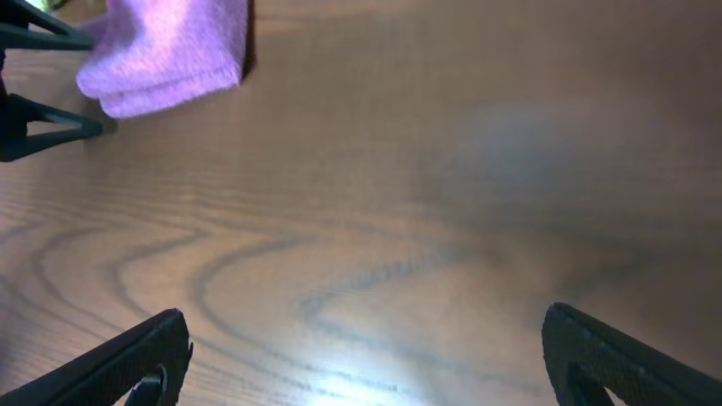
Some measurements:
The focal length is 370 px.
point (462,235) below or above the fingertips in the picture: above
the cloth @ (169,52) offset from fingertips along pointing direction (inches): 9.6
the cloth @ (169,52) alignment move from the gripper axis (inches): left 6.0, then up 2.3
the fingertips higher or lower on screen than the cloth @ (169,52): lower
